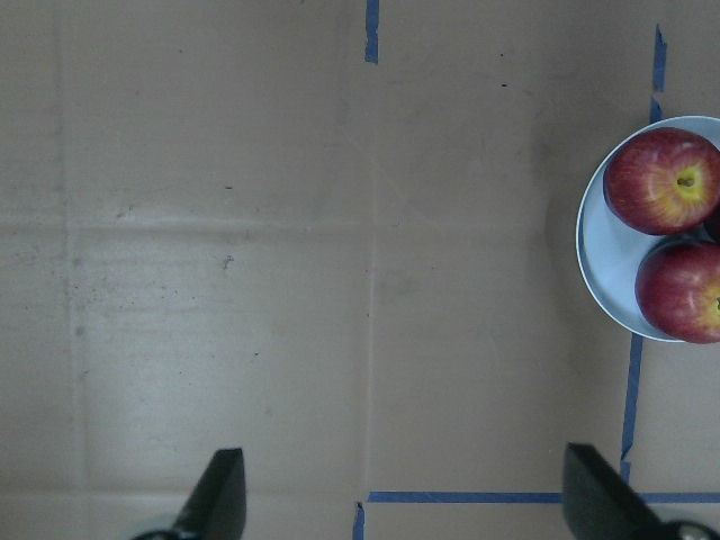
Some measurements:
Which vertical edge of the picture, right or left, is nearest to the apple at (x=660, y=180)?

right

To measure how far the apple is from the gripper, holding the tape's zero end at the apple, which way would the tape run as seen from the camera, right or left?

left

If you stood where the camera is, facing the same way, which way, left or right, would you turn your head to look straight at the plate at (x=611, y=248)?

right

